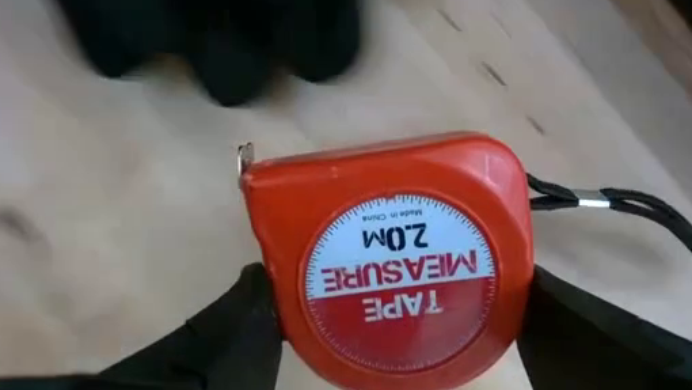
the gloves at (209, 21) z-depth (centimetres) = 11.8
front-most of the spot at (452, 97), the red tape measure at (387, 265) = red tape measure at (387, 265)
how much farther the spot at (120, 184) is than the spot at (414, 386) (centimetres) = 6.0
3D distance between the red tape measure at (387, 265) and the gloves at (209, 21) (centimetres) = 7.9
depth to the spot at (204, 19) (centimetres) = 11.8
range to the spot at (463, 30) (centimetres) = 13.0
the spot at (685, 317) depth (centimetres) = 13.5
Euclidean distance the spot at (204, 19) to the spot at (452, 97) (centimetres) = 7.3
